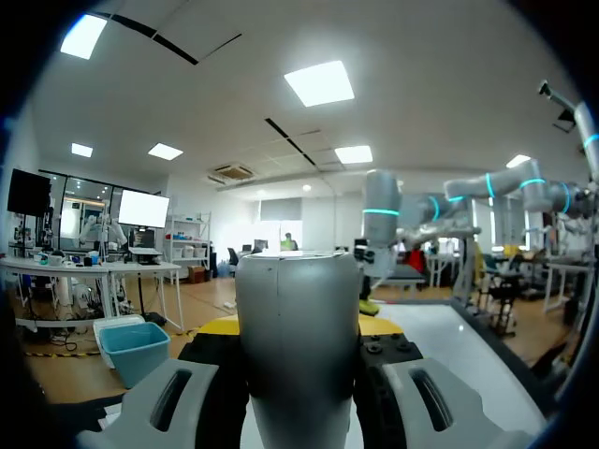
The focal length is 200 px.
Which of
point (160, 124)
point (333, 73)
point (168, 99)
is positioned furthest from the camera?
point (160, 124)

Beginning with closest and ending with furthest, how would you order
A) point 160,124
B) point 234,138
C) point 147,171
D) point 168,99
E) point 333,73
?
point 333,73 → point 168,99 → point 160,124 → point 234,138 → point 147,171

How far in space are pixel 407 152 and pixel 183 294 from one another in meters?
4.718

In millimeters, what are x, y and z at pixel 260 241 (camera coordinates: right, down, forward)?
(-1225, 296, 5513)

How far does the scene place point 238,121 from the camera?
231.7cm

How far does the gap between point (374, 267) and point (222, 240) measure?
530.3cm

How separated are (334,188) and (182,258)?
4023mm

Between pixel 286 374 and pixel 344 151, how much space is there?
350.1cm

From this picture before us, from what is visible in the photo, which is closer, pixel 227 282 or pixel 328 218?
pixel 227 282

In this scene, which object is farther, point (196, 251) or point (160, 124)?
point (196, 251)

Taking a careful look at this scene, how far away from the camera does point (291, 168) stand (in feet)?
13.701

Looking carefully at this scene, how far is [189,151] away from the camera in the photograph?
2.996 metres

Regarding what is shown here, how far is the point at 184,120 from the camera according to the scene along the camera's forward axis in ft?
6.809

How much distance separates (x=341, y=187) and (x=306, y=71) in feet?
11.635

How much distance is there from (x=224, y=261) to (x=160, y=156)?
3.211 metres

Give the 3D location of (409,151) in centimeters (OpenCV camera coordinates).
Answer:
(183.8, -140.3, 291.0)

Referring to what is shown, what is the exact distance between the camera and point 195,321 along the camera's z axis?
198.9 cm

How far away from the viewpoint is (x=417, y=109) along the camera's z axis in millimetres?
1831

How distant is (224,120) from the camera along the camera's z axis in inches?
88.38

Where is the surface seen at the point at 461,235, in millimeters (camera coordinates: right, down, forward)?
(1661, 41, 1606)

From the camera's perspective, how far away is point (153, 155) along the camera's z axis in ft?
9.410

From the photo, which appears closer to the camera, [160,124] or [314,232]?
[160,124]

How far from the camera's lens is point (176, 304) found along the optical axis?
2384 mm
